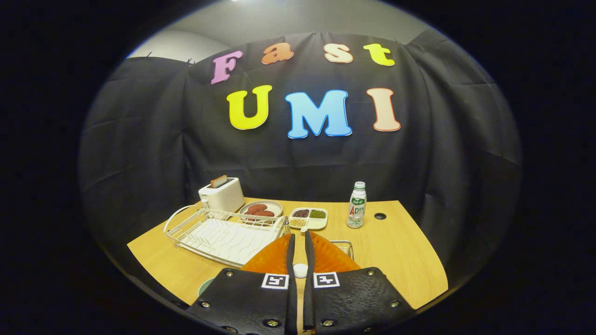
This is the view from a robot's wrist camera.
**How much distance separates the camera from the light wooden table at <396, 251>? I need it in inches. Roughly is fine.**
Roughly 14 inches.

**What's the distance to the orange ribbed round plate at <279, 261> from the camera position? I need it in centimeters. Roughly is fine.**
It's 9 centimeters away.

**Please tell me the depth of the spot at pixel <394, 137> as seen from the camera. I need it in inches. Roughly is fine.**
Depth: 28 inches.

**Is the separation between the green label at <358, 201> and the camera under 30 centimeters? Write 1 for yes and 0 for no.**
0

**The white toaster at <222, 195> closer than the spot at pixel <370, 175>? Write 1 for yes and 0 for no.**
1

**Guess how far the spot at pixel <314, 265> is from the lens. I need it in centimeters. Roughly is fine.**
Looks like 8 centimeters.

